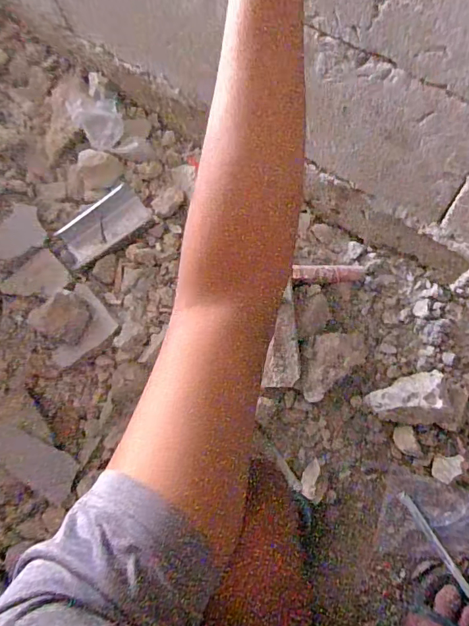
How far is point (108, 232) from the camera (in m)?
0.721
